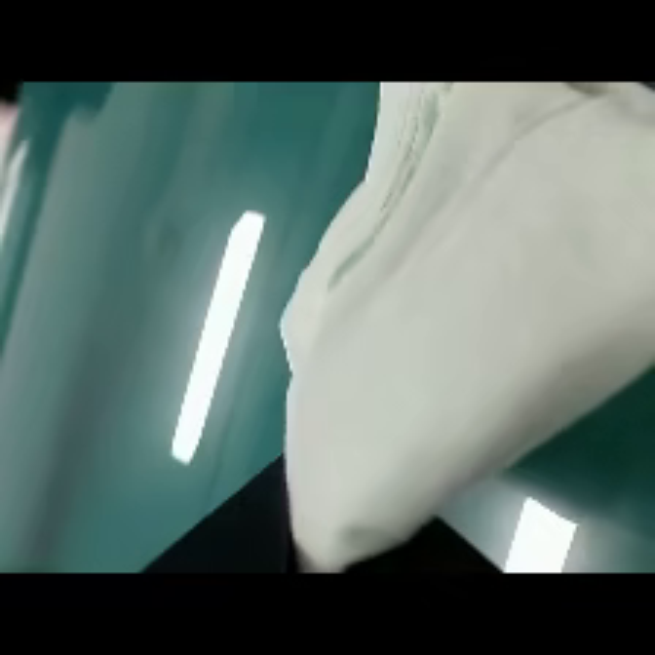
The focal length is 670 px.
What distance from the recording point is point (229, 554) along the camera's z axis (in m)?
0.110
